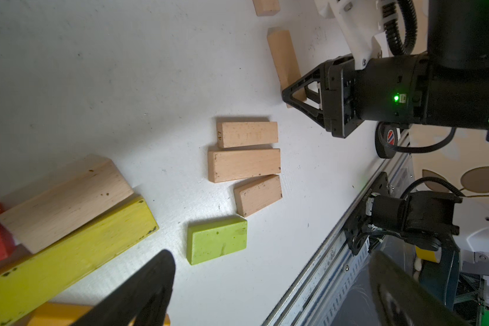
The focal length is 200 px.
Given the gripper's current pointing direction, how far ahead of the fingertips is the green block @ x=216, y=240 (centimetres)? 7.3 centimetres
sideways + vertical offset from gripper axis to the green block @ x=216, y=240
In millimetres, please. left by 54 millimetres and down by 75 millimetres
